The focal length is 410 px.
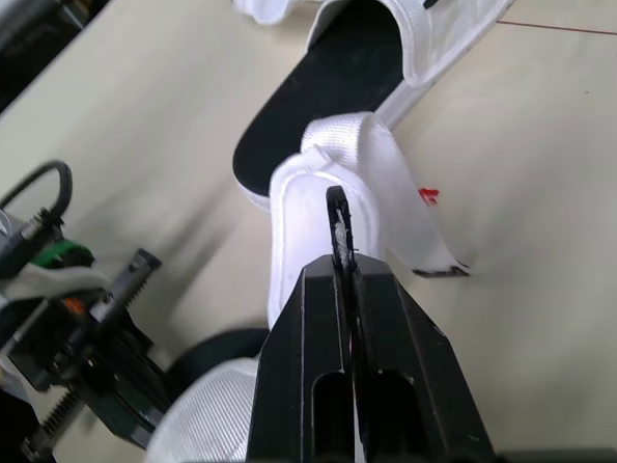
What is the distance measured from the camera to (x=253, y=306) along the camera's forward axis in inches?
9.46

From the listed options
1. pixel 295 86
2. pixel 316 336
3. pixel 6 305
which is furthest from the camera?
pixel 295 86

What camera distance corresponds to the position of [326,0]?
243 mm

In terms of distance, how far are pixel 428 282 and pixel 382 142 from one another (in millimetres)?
80

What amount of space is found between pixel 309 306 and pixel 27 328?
0.624ft

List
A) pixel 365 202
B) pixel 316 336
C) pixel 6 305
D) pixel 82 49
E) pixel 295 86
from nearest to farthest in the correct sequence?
pixel 316 336
pixel 365 202
pixel 6 305
pixel 295 86
pixel 82 49

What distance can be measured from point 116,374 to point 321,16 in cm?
24.0

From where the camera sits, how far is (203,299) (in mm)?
258

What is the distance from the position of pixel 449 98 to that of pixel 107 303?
0.23m

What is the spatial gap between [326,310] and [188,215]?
0.25 m

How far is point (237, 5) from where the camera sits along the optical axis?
0.36 metres

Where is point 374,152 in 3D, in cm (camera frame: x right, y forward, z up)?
(2.4, 14.5, 2.9)

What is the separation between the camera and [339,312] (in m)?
0.07

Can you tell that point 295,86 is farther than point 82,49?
No

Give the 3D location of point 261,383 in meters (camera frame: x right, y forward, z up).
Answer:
(-0.007, 0.062, -0.024)

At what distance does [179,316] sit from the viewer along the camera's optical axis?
0.26 m

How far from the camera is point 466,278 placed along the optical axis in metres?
0.19

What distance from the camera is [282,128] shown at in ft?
0.82

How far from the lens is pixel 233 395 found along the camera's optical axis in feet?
0.56

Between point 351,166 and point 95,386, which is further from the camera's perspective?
point 95,386

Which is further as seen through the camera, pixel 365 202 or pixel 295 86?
pixel 295 86

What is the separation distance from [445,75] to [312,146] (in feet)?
0.49

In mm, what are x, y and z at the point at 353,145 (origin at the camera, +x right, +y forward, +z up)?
(15, 137, 29)
